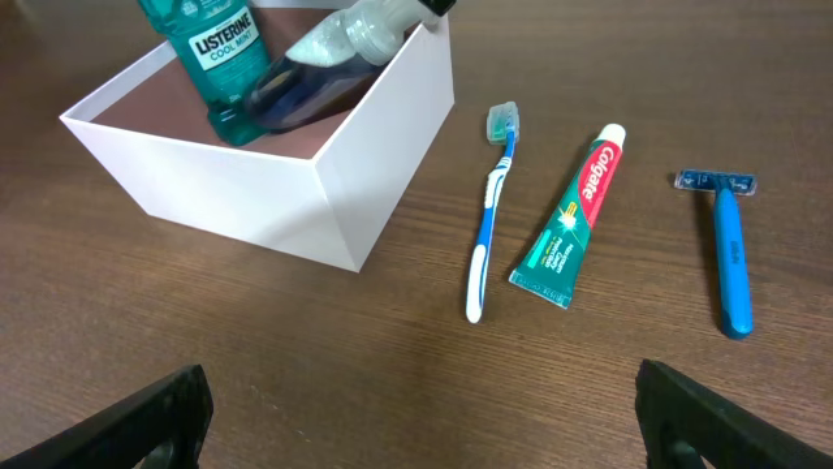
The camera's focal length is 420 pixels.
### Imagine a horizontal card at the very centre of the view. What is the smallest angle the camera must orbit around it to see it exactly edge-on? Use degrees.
roughly 49 deg

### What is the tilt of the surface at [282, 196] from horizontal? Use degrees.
roughly 88 deg

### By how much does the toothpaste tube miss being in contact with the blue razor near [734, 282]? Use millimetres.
roughly 36mm

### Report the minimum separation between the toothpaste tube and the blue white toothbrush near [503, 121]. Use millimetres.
roughly 13mm

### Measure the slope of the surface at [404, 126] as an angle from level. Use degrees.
roughly 89 deg

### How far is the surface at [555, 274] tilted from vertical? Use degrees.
roughly 74 deg

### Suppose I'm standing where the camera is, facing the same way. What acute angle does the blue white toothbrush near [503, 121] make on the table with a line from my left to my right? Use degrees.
roughly 80 deg

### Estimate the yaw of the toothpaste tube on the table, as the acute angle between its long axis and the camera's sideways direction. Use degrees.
roughly 54 deg

